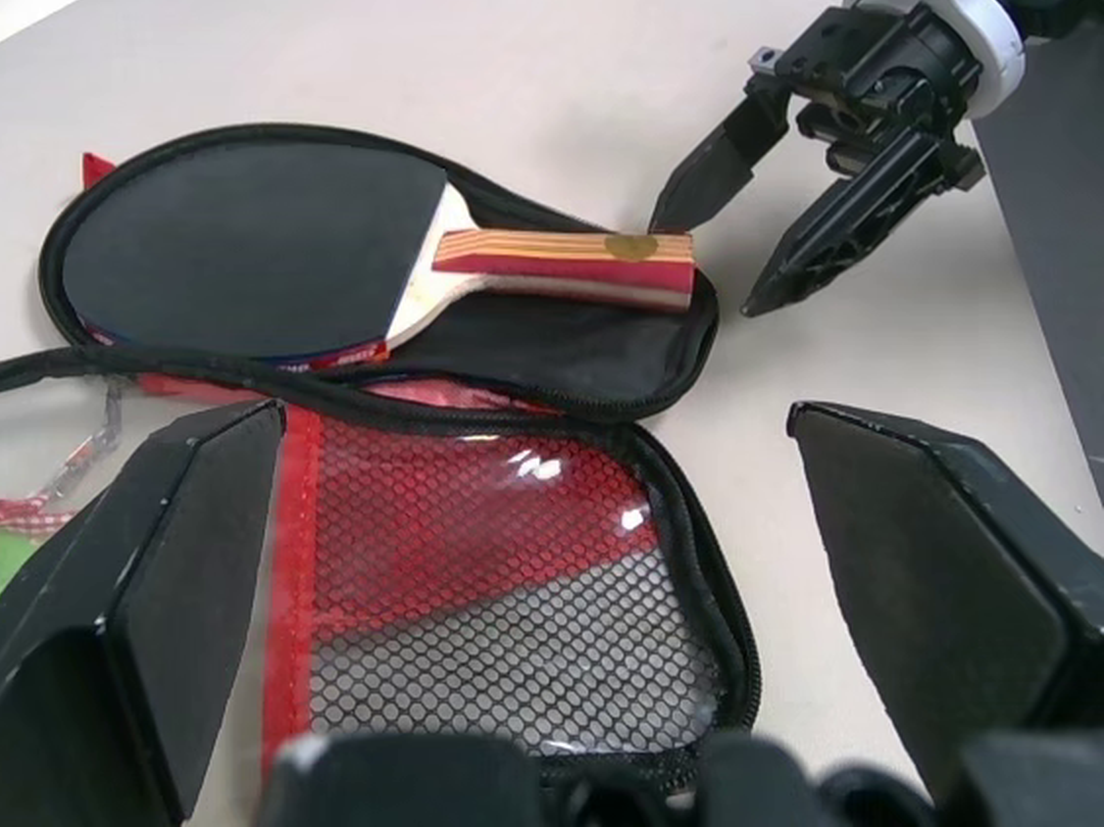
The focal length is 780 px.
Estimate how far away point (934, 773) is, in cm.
7.2
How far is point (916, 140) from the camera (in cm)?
23.6
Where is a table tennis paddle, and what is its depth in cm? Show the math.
Position in the image: (340, 287)
Opposite edges: (67, 248), (693, 267)
Size in the image = √((693 - 67)² + (267 - 248)²) = 626 px
Physical size ≈ 24.7 cm
Distance = focal length · physical size / size in the image = 780 · 24.7 / 626 = 30.8 cm
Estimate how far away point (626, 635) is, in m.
0.195
